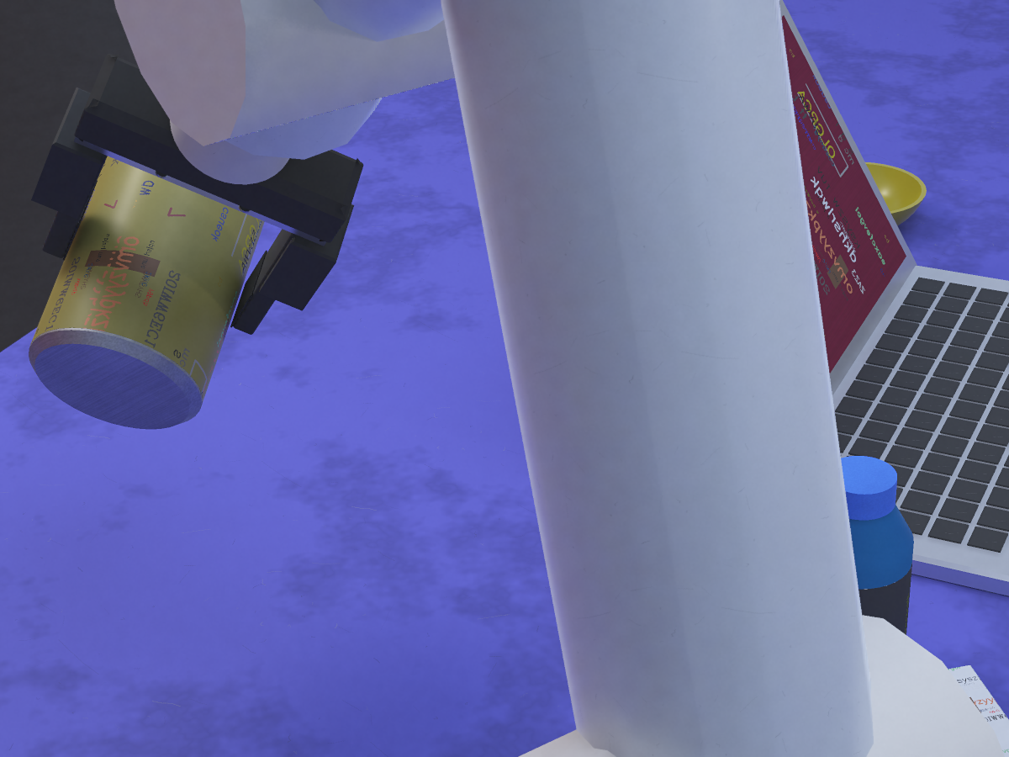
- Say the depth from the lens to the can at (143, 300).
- Around 0.785 m
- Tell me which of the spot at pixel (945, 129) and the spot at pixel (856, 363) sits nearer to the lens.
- The spot at pixel (856, 363)
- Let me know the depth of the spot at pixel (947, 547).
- Around 0.932 m
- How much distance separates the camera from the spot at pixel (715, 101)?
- Around 0.449 m
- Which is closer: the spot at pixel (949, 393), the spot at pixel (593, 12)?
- The spot at pixel (593, 12)
